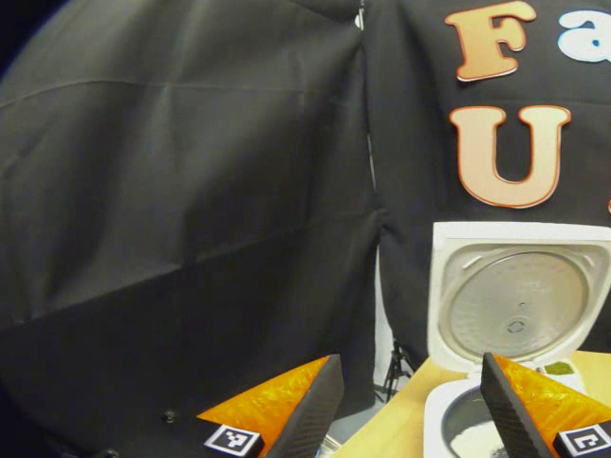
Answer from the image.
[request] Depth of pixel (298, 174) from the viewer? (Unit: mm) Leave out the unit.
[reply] 773
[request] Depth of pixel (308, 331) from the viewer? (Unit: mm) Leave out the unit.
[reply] 827
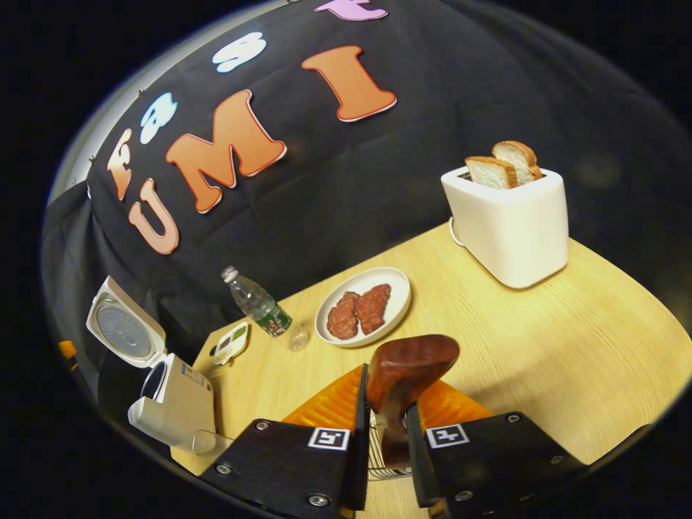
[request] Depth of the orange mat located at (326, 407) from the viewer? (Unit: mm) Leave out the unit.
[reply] 87
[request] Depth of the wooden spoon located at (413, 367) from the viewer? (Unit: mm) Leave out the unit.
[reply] 66
